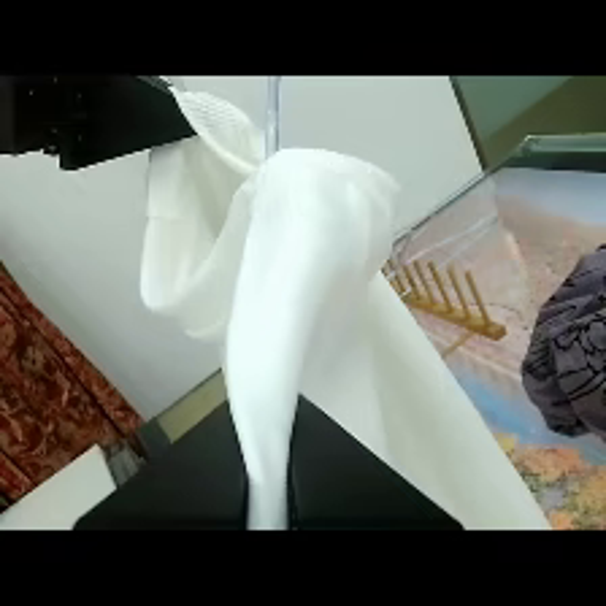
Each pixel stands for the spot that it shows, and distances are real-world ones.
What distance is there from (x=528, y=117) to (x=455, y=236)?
2.514ft

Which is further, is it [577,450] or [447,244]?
[447,244]

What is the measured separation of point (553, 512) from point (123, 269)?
2.872ft

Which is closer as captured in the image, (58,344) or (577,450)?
(577,450)

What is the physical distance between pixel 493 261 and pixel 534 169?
14.20 inches

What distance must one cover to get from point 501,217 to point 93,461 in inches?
35.06

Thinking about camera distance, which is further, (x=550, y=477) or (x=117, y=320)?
(x=117, y=320)

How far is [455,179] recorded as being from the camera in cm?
138.0

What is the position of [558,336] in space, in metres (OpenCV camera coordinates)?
(0.304, 0.003, 0.636)

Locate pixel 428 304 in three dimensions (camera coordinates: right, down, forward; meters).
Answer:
(0.275, -0.049, 1.020)

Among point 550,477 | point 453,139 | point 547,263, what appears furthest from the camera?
point 453,139

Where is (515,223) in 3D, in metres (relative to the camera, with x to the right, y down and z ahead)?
(0.459, -0.200, 1.121)

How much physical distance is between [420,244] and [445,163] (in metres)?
0.250

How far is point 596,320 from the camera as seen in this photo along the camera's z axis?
0.589 meters

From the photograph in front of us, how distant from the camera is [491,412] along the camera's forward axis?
0.742 meters

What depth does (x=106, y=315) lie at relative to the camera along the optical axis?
1.234m

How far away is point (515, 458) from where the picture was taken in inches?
26.13

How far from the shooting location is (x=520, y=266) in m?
0.986

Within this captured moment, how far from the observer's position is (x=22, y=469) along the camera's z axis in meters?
1.243

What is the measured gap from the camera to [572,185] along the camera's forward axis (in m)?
1.136

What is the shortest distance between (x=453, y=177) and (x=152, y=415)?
84.4 cm

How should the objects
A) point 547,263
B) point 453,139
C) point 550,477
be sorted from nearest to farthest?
point 550,477 < point 547,263 < point 453,139

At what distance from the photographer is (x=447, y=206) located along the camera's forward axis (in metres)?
1.326
